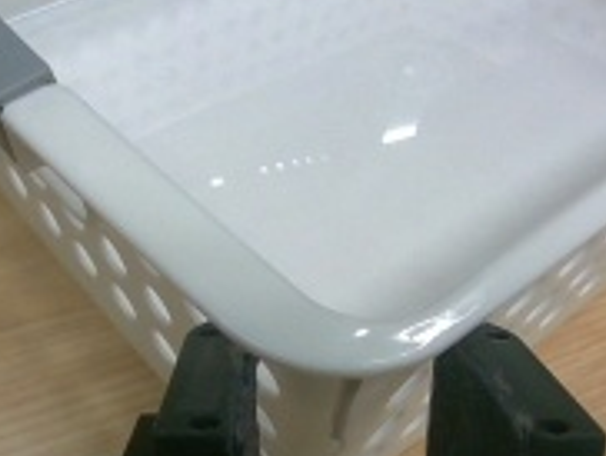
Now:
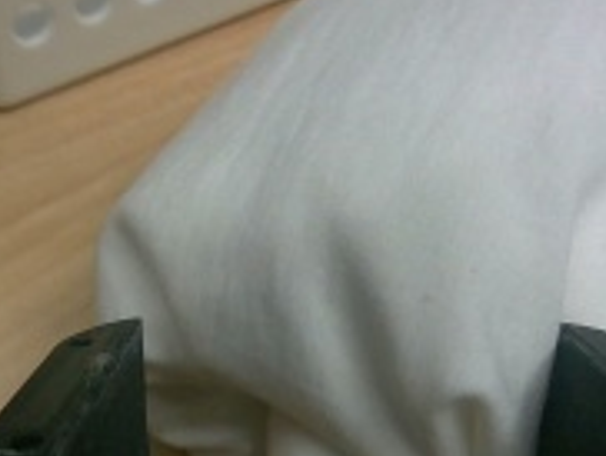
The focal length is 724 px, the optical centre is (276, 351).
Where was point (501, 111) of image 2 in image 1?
out of view
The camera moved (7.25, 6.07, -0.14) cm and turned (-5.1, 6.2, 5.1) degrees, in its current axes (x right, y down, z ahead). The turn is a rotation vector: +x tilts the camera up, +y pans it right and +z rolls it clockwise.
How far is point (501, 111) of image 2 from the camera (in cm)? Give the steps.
Match in image 1: out of view, so can't triangulate
Estimated depth ≈ 9.1 cm
